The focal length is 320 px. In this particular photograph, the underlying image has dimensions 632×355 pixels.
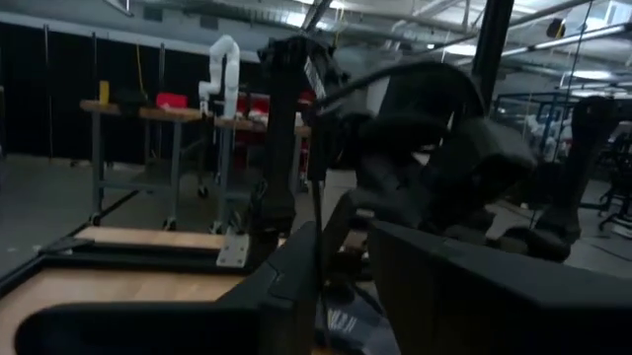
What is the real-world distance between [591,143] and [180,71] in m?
3.96

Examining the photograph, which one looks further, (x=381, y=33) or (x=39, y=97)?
(x=381, y=33)

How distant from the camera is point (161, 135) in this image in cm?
329.7

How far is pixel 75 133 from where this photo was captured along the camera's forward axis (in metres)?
3.79

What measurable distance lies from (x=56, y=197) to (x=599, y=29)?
595.9 cm

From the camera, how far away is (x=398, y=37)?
479.6cm

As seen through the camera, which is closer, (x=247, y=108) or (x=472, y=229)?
(x=472, y=229)

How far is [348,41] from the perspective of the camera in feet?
15.62

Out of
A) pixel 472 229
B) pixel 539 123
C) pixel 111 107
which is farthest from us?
pixel 539 123

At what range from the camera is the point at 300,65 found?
1.552 ft

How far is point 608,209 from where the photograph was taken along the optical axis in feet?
13.02

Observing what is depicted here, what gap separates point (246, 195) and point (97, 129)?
1.20 m

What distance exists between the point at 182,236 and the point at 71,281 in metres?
0.23

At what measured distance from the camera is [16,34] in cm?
355.7

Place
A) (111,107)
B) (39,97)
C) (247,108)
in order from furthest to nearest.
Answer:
(39,97)
(247,108)
(111,107)

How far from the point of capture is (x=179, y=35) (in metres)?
4.26

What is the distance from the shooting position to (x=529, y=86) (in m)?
4.35

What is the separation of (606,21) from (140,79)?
5390 mm

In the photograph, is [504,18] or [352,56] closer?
[504,18]

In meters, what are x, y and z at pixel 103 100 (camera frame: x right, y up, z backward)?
(-1.559, 0.584, -2.299)

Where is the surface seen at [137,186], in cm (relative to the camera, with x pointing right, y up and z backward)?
(-147.3, -5.3, -259.8)

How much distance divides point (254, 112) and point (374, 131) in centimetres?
262.8

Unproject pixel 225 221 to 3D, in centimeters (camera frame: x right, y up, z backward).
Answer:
(-76.0, -33.8, -263.3)
